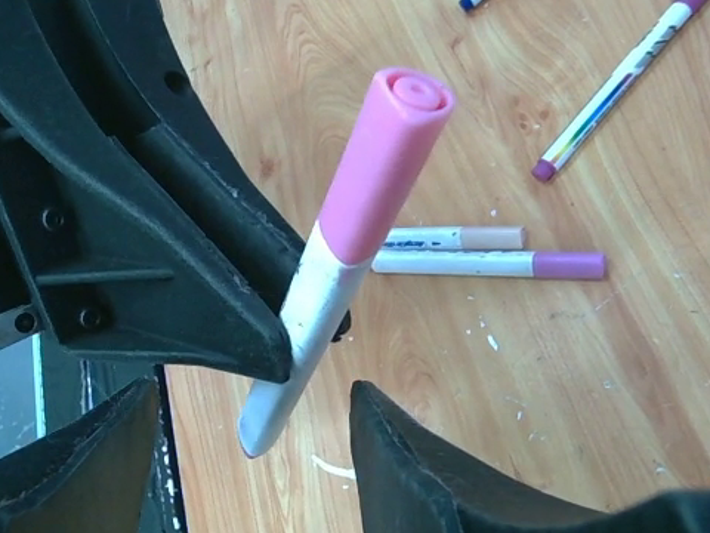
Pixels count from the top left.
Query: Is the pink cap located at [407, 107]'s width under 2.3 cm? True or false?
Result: true
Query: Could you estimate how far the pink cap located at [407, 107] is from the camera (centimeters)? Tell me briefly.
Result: Looks like 7.6 cm.
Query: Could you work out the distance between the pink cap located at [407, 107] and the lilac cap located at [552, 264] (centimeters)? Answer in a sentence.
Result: I'd say 22.8 cm.
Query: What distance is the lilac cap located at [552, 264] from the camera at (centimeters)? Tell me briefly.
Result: 27.3 cm, roughly.
